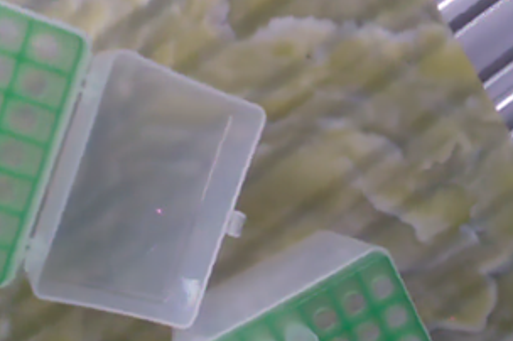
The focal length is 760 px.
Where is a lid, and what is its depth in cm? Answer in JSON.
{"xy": [139, 211], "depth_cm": 49.2}
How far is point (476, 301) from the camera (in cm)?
55.0
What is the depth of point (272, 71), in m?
0.500
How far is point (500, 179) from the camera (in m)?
0.542
